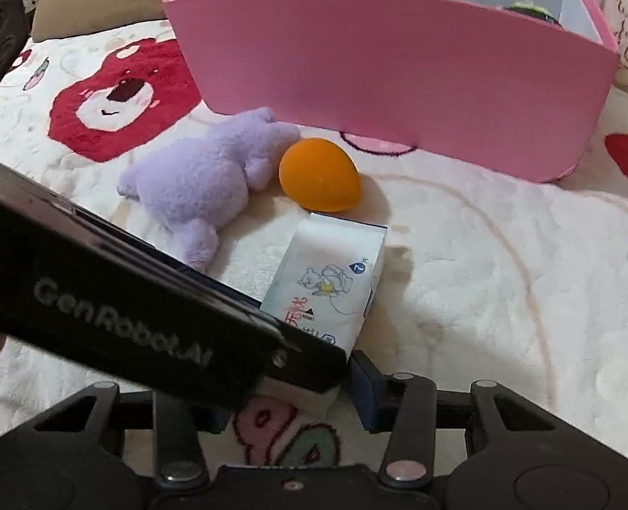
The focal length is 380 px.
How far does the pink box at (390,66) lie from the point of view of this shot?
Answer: 19.6 cm
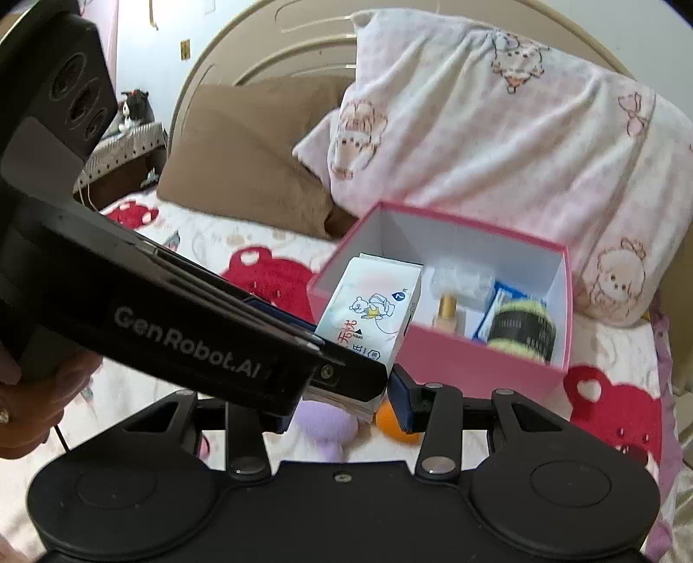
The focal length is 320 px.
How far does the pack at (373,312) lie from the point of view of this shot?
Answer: 15.1 cm
